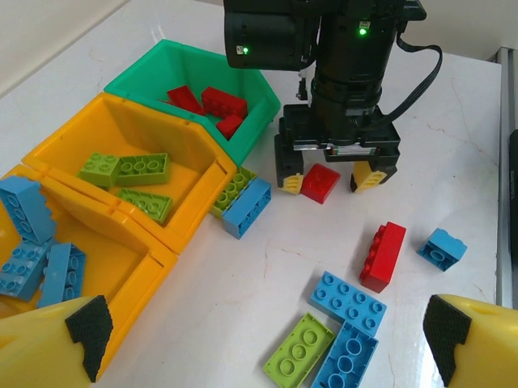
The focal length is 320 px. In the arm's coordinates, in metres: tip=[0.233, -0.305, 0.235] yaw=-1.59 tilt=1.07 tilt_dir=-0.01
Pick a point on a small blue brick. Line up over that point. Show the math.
Small blue brick: at (441, 246)
Going straight down, the gripper lands at: (269, 381)
Gap right in the image ≈ 0.168 m
Gap up in the image ≈ 0.110 m
Image right, in the arm's axes = (cos(yaw), sin(yaw)) = (cos(-1.59), sin(-1.59)) = (-0.019, -1.000)
Image up, in the arm's axes = (-sin(yaw), cos(yaw)) = (1.000, -0.019)
Move = gap right × image right + gap up × image up = 0.168 × (-0.019, -1.000) + 0.110 × (1.000, -0.019) = (0.107, -0.170) m
New position = tip + move = (0.233, -0.305) + (0.107, -0.170) = (0.340, -0.475) m
Distance to move = √(0.107² + (-0.170)²) = 0.201 m
Lined up before moving (within 0.02 m)? 0.201 ≥ 0.02, so no
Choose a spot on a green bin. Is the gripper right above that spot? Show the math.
Green bin: at (252, 121)
Going straight down, the gripper lands at: (269, 381)
Gap right in the image ≈ -0.015 m
Gap up in the image ≈ 0.274 m
Image right, in the arm's axes = (cos(yaw), sin(yaw)) = (cos(-1.59), sin(-1.59)) = (-0.019, -1.000)
Image up, in the arm's axes = (-sin(yaw), cos(yaw)) = (1.000, -0.019)
Move = gap right × image right + gap up × image up = -0.015 × (-0.019, -1.000) + 0.274 × (1.000, -0.019) = (0.274, 0.010) m
New position = tip + move = (0.233, -0.305) + (0.274, 0.010) = (0.507, -0.295) m
Distance to move = √(0.274² + 0.010²) = 0.274 m
Lined up (within 0.02 m)? 0.274 ≥ 0.02, so no
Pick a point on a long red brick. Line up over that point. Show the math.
Long red brick: at (382, 255)
Going straight down, the gripper lands at: (269, 381)
Gap right in the image ≈ 0.109 m
Gap up in the image ≈ 0.102 m
Image right, in the arm's axes = (cos(yaw), sin(yaw)) = (cos(-1.59), sin(-1.59)) = (-0.019, -1.000)
Image up, in the arm's axes = (-sin(yaw), cos(yaw)) = (1.000, -0.019)
Move = gap right × image right + gap up × image up = 0.109 × (-0.019, -1.000) + 0.102 × (1.000, -0.019) = (0.100, -0.111) m
New position = tip + move = (0.233, -0.305) + (0.100, -0.111) = (0.333, -0.416) m
Distance to move = √(0.100² + (-0.111)²) = 0.149 m
Lined up before moving (within 0.02 m)? 0.149 ≥ 0.02, so no
